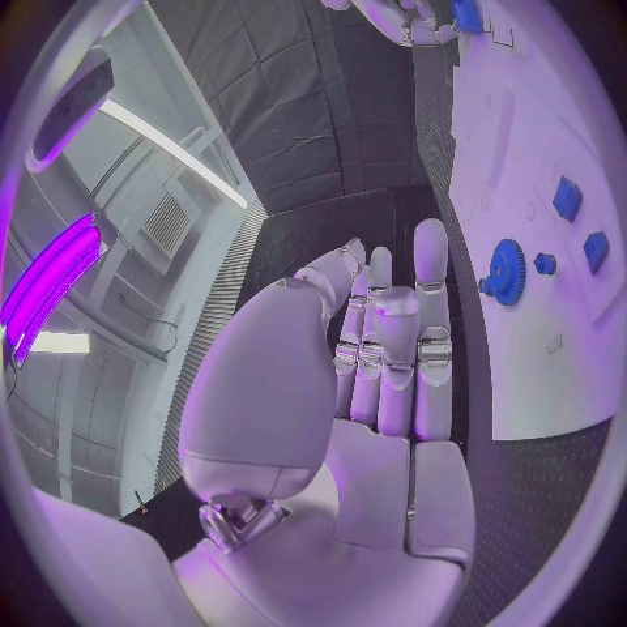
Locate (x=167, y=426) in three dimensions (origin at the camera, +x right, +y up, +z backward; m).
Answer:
(-1.116, -0.675, -0.950)

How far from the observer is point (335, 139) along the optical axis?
903 mm

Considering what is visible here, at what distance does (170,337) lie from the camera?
1347 mm

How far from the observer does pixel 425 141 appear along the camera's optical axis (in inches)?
15.53

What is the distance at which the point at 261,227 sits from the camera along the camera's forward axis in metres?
1.305

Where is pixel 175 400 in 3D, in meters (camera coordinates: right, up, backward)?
(-1.058, -0.517, -1.025)

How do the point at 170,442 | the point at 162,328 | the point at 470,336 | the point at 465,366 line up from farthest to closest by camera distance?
the point at 162,328 > the point at 170,442 > the point at 465,366 > the point at 470,336

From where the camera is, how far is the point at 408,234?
87.2cm

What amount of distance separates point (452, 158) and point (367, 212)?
828 millimetres

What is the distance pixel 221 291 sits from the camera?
4.116 ft

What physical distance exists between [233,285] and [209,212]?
157.7cm

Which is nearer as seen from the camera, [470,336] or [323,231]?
[470,336]

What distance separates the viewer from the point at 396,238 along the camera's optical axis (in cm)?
88.5

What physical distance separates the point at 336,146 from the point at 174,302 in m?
1.901

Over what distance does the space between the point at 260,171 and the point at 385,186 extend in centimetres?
92.6

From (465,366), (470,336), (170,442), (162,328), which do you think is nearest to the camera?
(470,336)

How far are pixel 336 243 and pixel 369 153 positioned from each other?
55.1 centimetres

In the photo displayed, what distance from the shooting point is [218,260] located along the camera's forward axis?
1.561m

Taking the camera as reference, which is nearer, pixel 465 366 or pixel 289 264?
pixel 465 366

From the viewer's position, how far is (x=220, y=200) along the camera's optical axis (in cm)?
217.8

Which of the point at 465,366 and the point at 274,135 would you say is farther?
the point at 274,135

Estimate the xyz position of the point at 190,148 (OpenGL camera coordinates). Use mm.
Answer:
(-1544, 1638, -1471)

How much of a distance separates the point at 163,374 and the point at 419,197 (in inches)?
91.27
